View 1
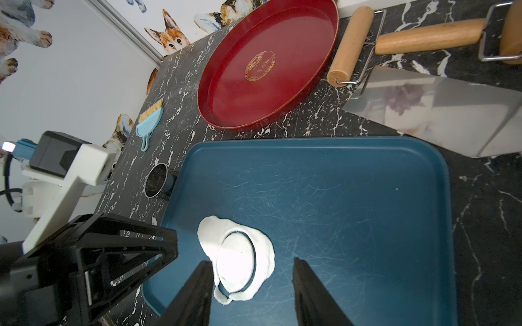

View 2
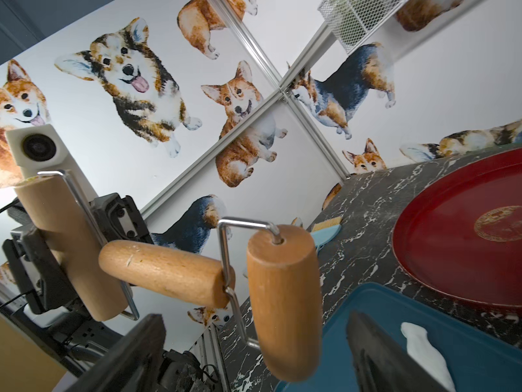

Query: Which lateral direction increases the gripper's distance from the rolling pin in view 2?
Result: right
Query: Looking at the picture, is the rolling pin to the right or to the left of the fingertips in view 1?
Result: right
